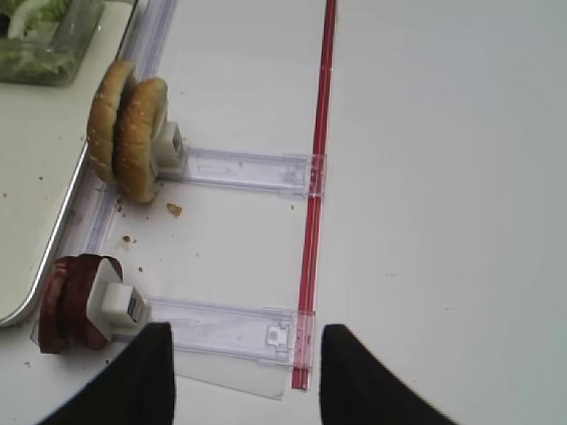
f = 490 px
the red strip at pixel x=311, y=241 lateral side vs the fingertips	Right.
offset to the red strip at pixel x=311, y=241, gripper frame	Right by 5.0 cm, down by 7.4 cm, forward by 24.3 cm.
